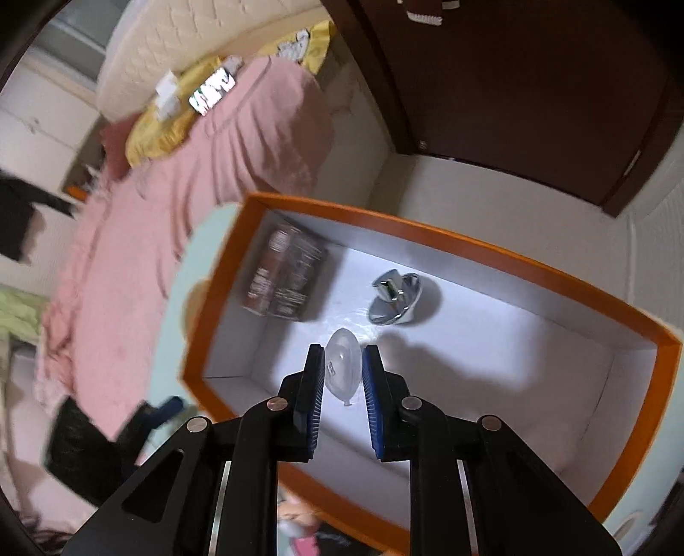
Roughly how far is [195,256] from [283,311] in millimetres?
167

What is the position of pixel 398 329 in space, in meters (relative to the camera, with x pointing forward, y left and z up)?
(0.155, -0.034, -0.026)

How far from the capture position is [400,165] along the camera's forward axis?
81.8 centimetres

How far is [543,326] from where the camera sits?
116 mm

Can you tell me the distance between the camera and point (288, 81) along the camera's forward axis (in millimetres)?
404

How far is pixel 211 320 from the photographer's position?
0.486 ft

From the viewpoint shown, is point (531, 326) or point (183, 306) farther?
point (183, 306)

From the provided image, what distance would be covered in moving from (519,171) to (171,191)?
962mm

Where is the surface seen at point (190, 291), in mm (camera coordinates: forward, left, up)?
(258, 166, -6)

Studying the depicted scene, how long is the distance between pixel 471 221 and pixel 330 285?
666 mm

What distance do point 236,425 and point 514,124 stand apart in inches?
29.89

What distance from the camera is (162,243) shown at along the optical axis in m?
0.452

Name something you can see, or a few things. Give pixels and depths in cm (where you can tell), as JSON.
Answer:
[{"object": "clear plastic capsule", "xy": [342, 367]}, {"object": "dark brown carton", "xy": [284, 273], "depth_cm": 16.2}]

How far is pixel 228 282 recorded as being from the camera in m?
0.152

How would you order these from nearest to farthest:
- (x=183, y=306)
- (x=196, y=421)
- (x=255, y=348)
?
(x=196, y=421) < (x=255, y=348) < (x=183, y=306)

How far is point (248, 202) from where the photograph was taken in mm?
142

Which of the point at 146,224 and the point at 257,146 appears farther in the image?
the point at 146,224

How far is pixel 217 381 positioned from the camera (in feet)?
0.517
